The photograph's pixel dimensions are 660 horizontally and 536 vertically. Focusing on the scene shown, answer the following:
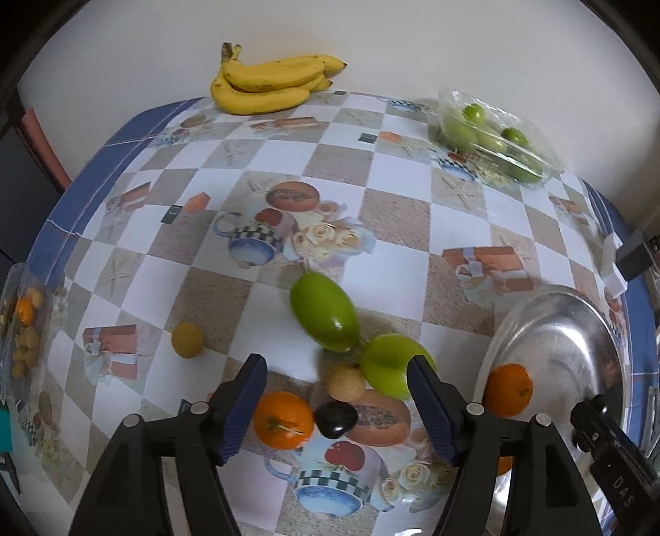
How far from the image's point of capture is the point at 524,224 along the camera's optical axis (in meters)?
0.23

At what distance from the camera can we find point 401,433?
0.489 ft

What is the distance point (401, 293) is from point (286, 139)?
233 mm

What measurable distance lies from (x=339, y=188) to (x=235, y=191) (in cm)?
10.6

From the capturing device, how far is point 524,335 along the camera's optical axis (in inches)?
6.68

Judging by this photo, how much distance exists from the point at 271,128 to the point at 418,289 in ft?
0.92

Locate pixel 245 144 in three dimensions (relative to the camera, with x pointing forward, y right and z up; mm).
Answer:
(268, -112, 184)

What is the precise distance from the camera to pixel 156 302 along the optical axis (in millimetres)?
185

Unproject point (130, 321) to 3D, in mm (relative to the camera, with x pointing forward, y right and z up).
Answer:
(177, -188, -29)

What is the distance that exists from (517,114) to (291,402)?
1.712 feet

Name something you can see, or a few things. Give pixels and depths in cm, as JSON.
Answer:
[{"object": "tablecloth", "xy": [396, 231], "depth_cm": 21.4}, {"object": "orange tangerine", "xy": [282, 420], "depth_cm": 12.5}]

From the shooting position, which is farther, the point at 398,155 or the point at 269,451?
the point at 398,155

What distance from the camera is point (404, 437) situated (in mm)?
148

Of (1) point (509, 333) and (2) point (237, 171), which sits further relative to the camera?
(2) point (237, 171)

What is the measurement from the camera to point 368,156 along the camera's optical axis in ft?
0.84

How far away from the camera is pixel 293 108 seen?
0.32m

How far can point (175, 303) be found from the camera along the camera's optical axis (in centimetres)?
18.6

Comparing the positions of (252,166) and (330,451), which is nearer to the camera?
(330,451)
